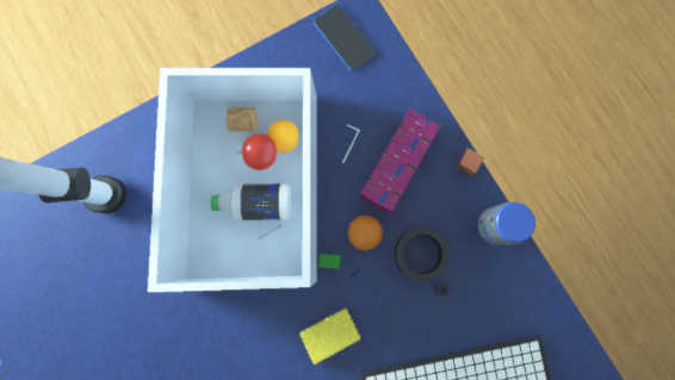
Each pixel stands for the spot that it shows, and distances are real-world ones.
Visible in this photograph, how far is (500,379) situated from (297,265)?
44.8 cm

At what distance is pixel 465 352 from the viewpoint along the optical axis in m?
1.052

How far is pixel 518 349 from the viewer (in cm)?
104.6

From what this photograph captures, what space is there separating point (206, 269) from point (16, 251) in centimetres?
36.1

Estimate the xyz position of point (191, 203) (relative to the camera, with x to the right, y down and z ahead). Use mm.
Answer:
(-286, 24, 1111)

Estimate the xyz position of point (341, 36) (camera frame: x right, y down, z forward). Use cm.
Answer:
(1.0, -32.8, 113.7)

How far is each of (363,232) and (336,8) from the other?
1.593ft

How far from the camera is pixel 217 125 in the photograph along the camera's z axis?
3.700 ft

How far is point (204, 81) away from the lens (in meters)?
1.004

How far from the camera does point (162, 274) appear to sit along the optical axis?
0.960 m

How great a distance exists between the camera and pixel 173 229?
3.321 ft

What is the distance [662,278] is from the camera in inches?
75.30

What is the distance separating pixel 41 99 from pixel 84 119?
17.3 cm

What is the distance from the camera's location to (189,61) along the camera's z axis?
2.055m
